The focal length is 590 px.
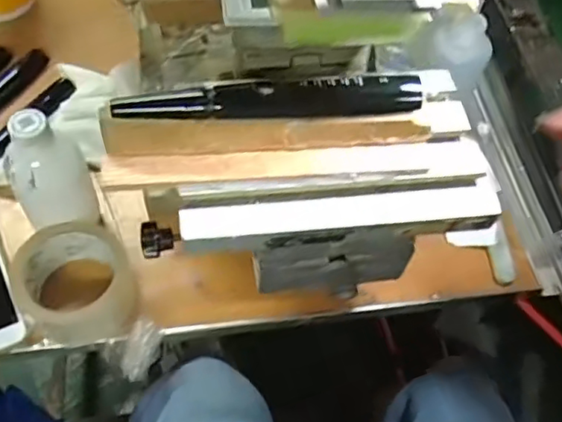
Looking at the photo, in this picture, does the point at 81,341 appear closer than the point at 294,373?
Yes

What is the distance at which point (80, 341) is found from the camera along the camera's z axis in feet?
1.69

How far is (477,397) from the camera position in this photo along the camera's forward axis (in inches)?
23.88

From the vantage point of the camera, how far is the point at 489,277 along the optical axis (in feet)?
1.90

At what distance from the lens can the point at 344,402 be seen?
1047 millimetres

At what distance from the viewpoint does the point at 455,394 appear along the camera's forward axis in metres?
0.60

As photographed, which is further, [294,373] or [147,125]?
[294,373]

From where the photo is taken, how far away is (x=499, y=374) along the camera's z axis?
1.21 metres

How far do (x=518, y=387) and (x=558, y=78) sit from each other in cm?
78.3

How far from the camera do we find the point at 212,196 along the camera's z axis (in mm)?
353

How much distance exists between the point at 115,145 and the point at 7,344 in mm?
263

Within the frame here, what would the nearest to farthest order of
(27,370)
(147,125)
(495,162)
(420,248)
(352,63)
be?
(147,125), (352,63), (420,248), (495,162), (27,370)

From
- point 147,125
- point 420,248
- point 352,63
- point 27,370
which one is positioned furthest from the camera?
point 27,370

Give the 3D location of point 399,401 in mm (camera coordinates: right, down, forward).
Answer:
(137, 220, 676)

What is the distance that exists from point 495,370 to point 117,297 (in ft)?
3.06

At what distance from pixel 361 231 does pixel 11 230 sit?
420 mm

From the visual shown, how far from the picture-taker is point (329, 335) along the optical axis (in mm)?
1051

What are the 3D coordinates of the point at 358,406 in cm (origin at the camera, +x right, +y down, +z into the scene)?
(13.7, 34.5, 103.1)

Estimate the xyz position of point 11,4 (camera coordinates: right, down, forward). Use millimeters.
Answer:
(-326, -249, 721)

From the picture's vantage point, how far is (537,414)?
1.16 metres

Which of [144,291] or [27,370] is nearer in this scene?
[144,291]

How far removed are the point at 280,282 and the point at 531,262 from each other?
1.065ft

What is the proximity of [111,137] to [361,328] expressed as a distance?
2.536 feet
